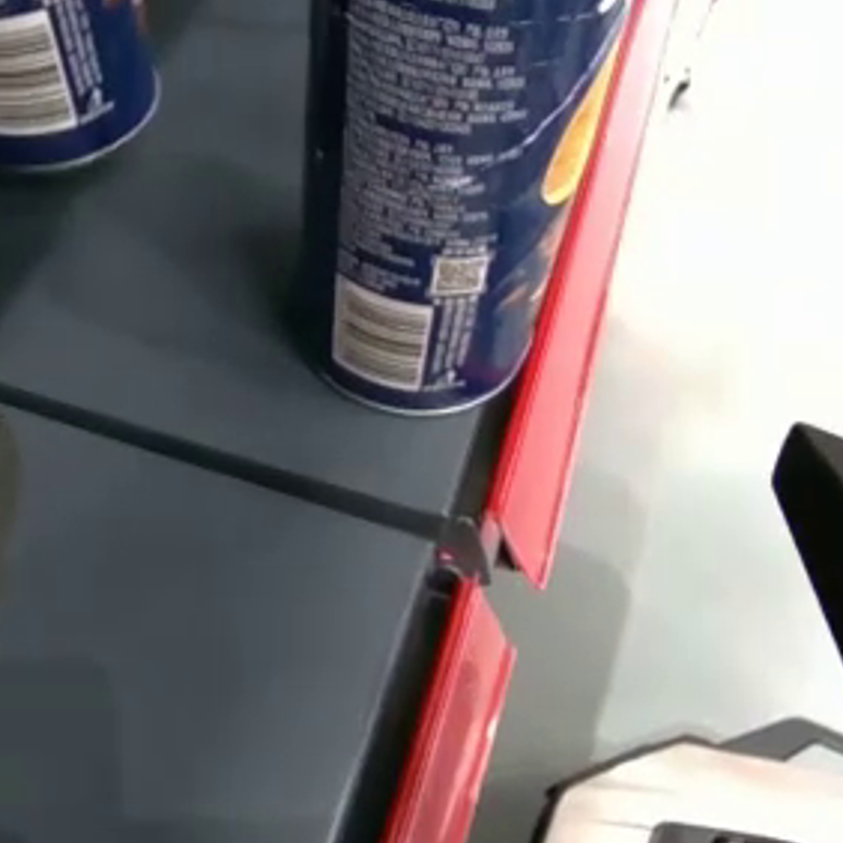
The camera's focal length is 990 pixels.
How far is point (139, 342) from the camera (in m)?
0.282
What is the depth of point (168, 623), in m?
0.241
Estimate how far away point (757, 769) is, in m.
0.941
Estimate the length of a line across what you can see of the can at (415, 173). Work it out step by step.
Physical size: about 6.0 cm
Edge pixels: (308, 167), (577, 182)
Size in the image = sqrt((577 - 308)^2 + (182 - 167)^2) = 269 px
